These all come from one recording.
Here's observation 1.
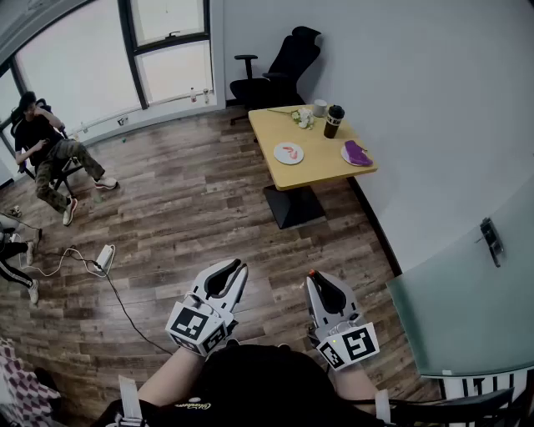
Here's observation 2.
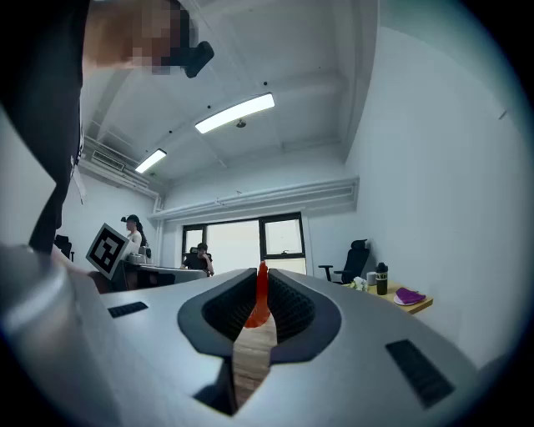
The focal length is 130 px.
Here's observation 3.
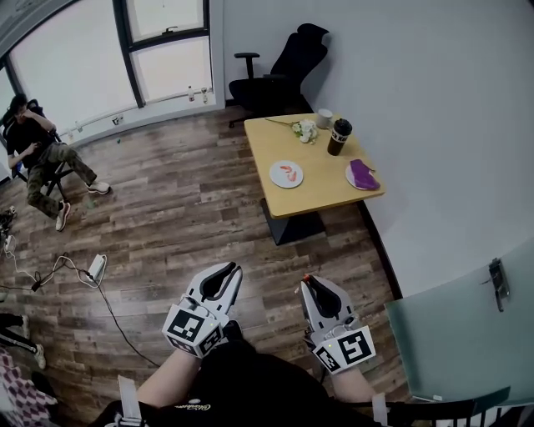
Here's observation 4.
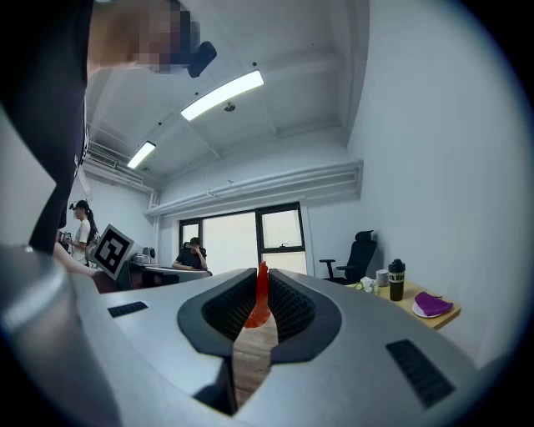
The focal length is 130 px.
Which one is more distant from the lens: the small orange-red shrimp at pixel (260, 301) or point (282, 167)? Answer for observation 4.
point (282, 167)

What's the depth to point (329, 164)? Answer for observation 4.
1.64 m

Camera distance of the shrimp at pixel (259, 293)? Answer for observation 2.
0.10 m

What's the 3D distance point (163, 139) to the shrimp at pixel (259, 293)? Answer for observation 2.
3.59 m

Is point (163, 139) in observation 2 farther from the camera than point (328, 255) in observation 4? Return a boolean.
true

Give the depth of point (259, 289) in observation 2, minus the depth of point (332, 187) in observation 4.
-1.98 m

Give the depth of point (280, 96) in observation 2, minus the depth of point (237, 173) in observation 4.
-0.97 m

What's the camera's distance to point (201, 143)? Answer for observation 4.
2.61 m

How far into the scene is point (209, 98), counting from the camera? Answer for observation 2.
1.64 m

